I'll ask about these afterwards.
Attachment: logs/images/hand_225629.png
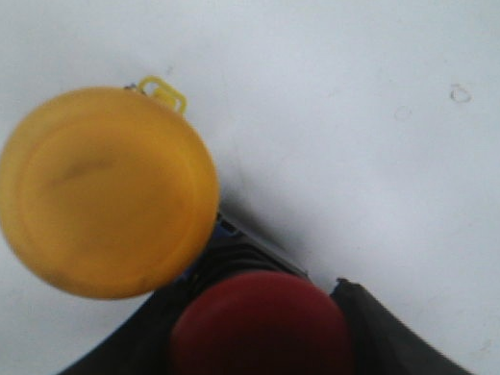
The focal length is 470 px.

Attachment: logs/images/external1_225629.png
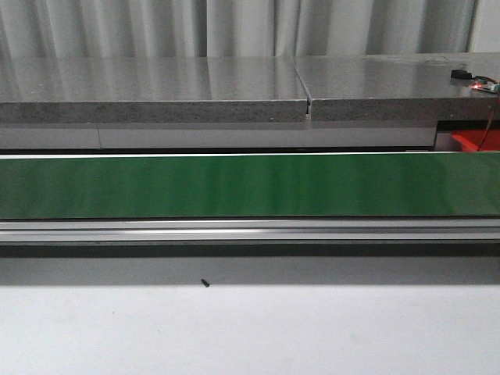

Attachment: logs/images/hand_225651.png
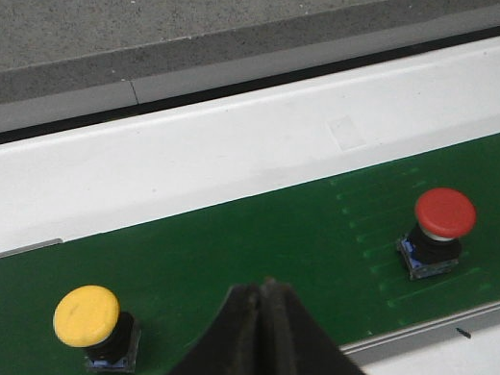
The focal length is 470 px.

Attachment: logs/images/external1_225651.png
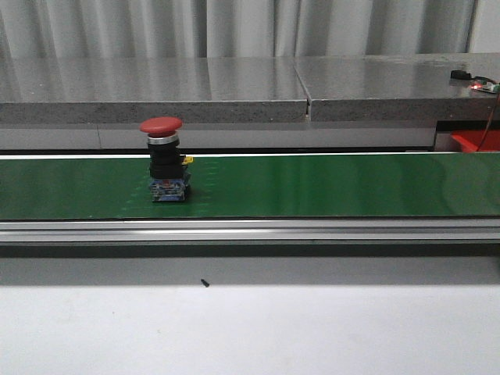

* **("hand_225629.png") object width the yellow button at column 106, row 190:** 3.8 cm.
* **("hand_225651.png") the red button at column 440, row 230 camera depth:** 31.7 cm.
